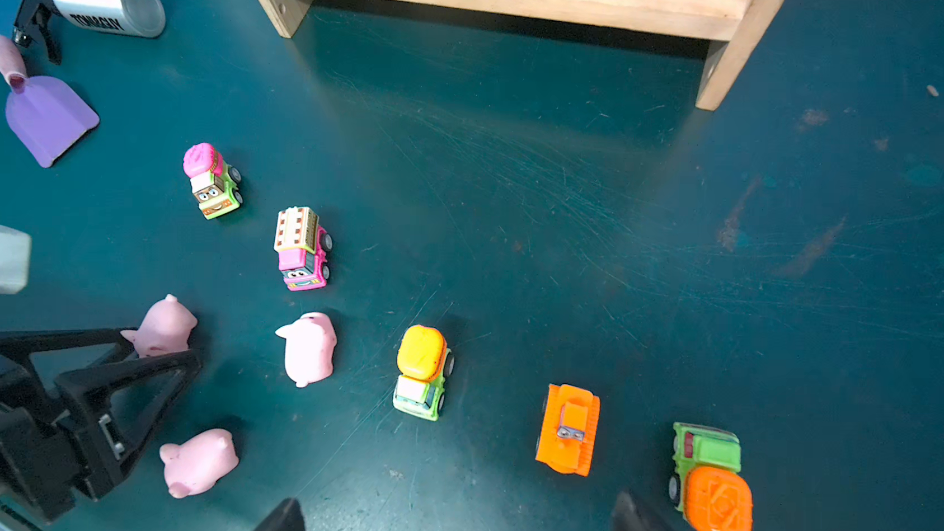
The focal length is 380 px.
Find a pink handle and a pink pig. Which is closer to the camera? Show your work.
Pink handle: at (7, 58), depth: about 40.5 cm
Pink pig: at (197, 461), depth: about 23.4 cm
Compare the depths: 23.4 < 40.5
Closer to the camera: pink pig
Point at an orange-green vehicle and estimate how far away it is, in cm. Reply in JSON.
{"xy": [571, 408], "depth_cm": 20.0}
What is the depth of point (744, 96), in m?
0.27
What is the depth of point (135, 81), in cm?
39.5
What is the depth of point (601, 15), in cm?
24.6
